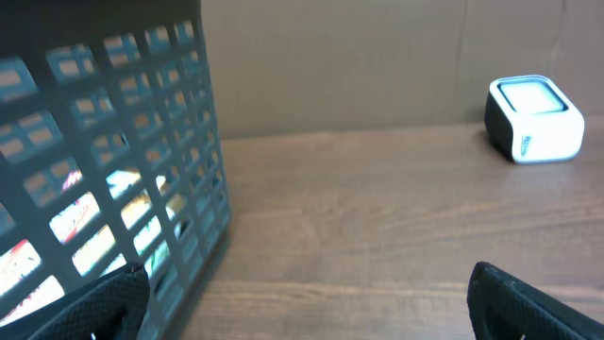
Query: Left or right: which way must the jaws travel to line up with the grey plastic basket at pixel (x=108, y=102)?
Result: Left
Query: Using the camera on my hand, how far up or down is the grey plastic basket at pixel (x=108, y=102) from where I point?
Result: Up by 3.0 centimeters
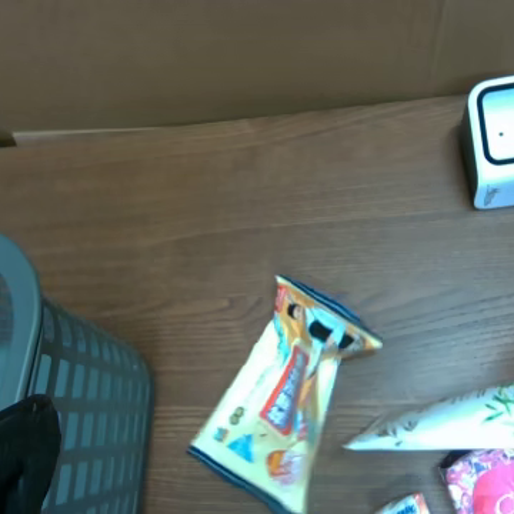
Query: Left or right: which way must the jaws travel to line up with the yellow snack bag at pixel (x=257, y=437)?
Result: Left
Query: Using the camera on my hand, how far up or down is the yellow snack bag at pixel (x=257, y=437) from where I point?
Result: Down by 29.7 centimeters
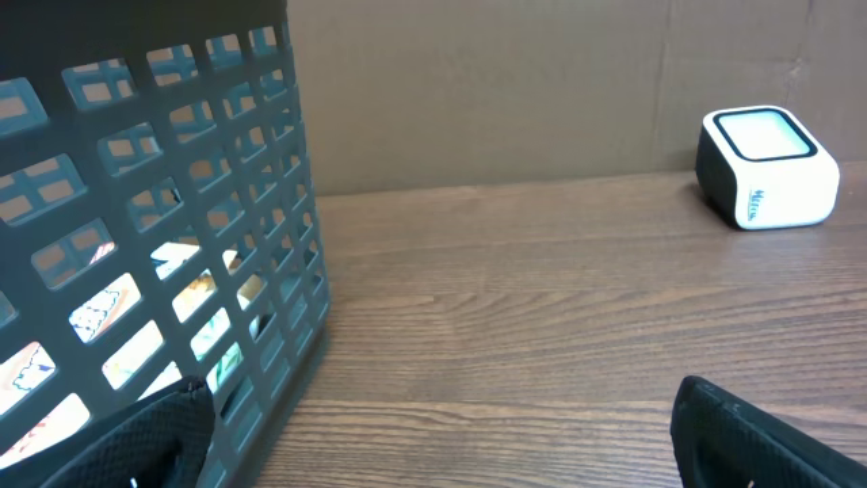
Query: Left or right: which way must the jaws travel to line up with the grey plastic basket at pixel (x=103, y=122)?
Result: Left
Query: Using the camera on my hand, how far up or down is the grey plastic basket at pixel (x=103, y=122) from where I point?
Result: Up by 4.4 centimeters
